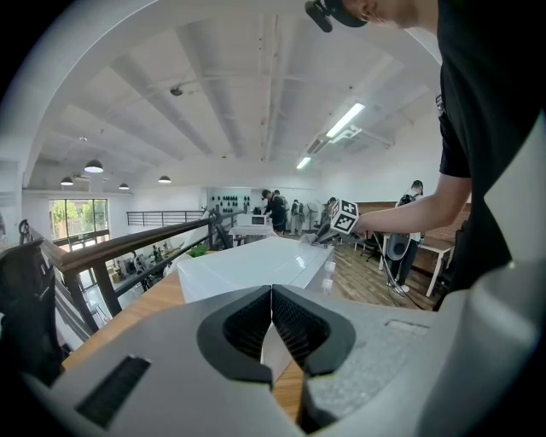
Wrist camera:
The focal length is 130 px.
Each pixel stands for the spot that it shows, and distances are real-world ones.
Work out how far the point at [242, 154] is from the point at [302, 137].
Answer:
Roughly 2732 mm.
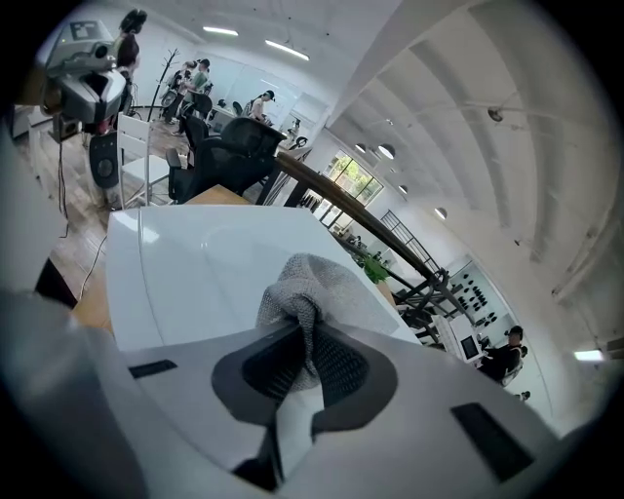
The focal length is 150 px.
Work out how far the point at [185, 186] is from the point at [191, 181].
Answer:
Roughly 208 mm.
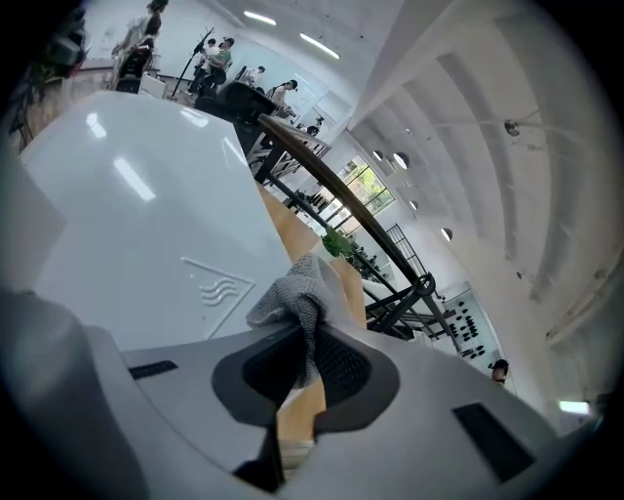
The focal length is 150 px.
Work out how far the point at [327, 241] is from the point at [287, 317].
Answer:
Roughly 522 mm.
